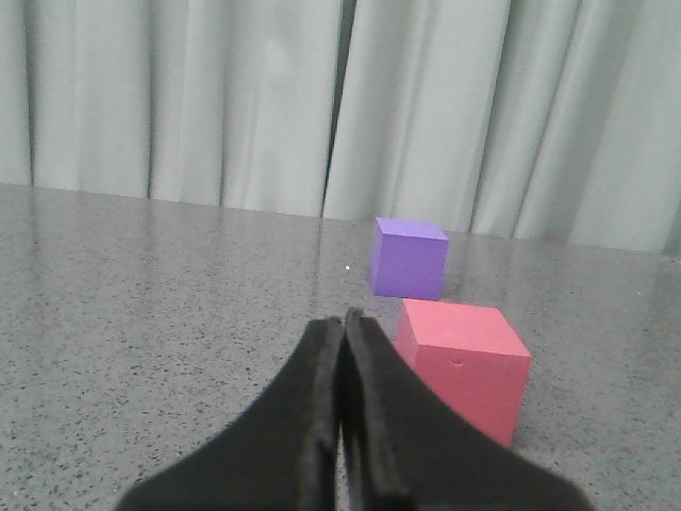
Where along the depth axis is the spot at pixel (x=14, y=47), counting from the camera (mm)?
Maybe 649 mm.
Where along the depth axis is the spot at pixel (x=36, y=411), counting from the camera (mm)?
Maybe 274 mm.
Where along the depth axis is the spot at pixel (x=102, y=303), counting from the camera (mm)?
Maybe 402 mm.
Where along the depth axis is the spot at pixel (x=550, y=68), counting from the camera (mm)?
Maybe 687 mm.
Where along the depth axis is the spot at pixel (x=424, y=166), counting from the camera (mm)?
Maybe 724 mm.
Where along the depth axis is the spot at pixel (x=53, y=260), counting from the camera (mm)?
Maybe 476 mm.
